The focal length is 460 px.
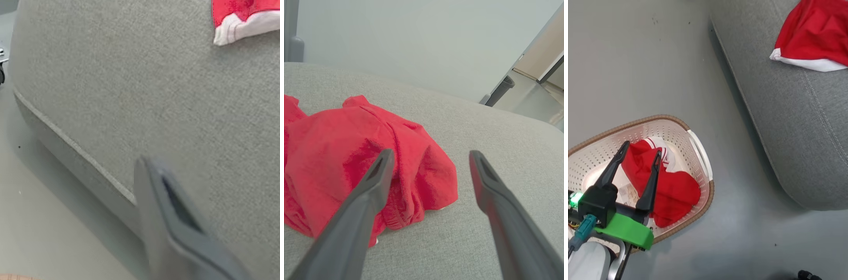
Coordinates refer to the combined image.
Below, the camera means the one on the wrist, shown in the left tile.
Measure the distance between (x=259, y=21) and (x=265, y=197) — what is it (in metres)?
0.132

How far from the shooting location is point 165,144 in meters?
0.430

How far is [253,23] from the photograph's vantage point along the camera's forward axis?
1.159ft

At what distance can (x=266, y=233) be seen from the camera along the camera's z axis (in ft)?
1.297

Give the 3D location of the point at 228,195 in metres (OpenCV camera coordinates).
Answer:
(0.071, 0.046, 0.406)

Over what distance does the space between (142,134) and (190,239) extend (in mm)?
358

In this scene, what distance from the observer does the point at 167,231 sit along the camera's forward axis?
0.292 feet

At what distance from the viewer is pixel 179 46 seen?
401 mm

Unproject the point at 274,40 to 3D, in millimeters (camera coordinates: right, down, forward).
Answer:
(96, -73, 372)

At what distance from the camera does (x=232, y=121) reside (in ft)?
1.266

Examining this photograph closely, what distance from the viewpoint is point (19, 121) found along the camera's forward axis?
27.38 inches

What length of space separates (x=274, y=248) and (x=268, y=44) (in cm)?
15.8

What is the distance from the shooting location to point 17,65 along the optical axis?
0.550 meters

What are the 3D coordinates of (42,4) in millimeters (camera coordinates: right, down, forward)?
(-103, -146, 484)

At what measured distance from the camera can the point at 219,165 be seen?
40.3 cm
